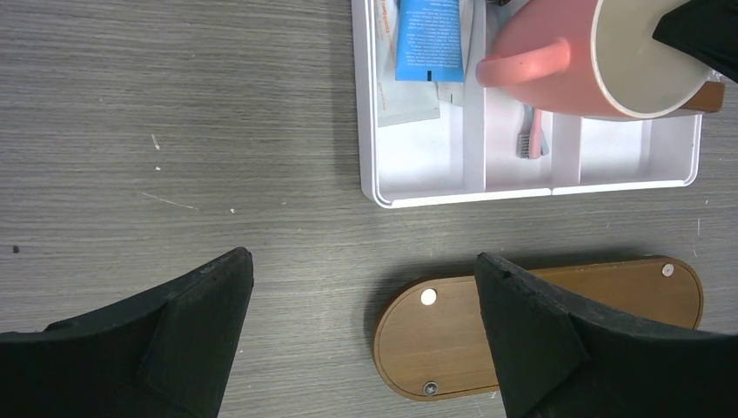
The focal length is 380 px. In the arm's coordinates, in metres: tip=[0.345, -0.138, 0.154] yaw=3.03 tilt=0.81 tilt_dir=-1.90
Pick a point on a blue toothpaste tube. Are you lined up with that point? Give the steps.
Blue toothpaste tube: at (429, 37)
Going straight down, the gripper lands at: (323, 218)
Offset right in the image ≈ 0.059 m
Offset up in the image ≈ 0.117 m
Image right, in the arm's axes = (cos(yaw), sin(yaw)) = (cos(3.03), sin(3.03)) = (-0.994, 0.111)
Image up, in the arm's axes = (-sin(yaw), cos(yaw)) = (-0.111, -0.994)
Move = offset right × image right + offset up × image up = 0.059 × (-0.994, 0.111) + 0.117 × (-0.111, -0.994) = (-0.072, -0.110) m
New position = tip + move = (0.345, -0.138) + (-0.072, -0.110) = (0.273, -0.248) m
Length of the move = √((-0.072)² + (-0.110)²) = 0.131 m
Lined up (within 0.02 m)? 0.131 ≥ 0.02, so no
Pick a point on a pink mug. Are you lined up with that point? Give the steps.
Pink mug: at (580, 63)
Going straight down, the gripper lands at: (323, 218)
Offset right in the image ≈ 0.109 m
Offset up in the image ≈ 0.086 m
Image right, in the arm's axes = (cos(yaw), sin(yaw)) = (cos(3.03), sin(3.03)) = (-0.994, 0.111)
Image up, in the arm's axes = (-sin(yaw), cos(yaw)) = (-0.111, -0.994)
Move = offset right × image right + offset up × image up = 0.109 × (-0.994, 0.111) + 0.086 × (-0.111, -0.994) = (-0.118, -0.073) m
New position = tip + move = (0.345, -0.138) + (-0.118, -0.073) = (0.227, -0.211) m
Length of the move = √((-0.118)² + (-0.073)²) = 0.139 m
Lined up (within 0.02 m)? 0.139 ≥ 0.02, so no
